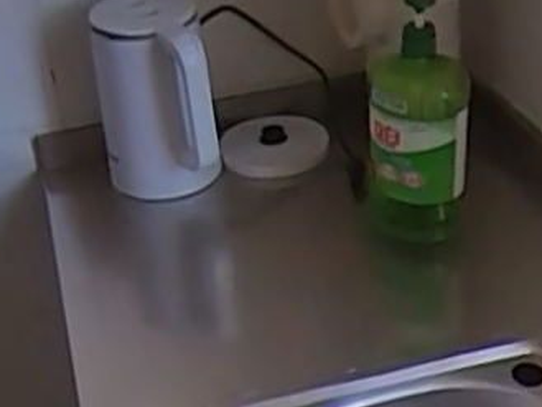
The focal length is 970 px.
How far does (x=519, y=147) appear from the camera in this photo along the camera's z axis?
1036 mm

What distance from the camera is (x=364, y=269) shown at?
3.780 ft

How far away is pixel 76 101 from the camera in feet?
4.153

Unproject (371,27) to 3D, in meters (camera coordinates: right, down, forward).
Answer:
(0.122, -0.215, 1.194)

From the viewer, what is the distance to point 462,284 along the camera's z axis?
43.61 inches

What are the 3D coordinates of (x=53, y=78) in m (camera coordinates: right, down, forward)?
(-0.282, -0.163, 1.250)

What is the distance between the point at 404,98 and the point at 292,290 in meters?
0.306

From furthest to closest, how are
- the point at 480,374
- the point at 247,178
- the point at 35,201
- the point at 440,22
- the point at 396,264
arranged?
the point at 35,201
the point at 247,178
the point at 396,264
the point at 440,22
the point at 480,374

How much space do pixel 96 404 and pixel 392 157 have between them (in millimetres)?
664

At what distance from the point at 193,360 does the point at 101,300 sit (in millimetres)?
198

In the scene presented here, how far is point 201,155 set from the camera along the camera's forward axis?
1149 millimetres

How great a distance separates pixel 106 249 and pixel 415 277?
18.49 inches

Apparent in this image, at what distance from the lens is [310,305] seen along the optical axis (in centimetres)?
119.3

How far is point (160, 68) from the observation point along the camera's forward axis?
1097 millimetres

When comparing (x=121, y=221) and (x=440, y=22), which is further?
(x=121, y=221)

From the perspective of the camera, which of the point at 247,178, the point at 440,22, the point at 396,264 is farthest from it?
the point at 247,178

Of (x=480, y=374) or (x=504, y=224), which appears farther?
(x=504, y=224)

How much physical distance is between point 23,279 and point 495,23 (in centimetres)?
79.2

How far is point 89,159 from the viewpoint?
4.366 feet

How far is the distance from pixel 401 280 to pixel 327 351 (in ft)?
0.445

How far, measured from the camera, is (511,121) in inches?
40.48

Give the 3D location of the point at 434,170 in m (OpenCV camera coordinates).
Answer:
(0.174, -0.035, 1.049)

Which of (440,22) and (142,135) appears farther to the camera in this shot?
(142,135)
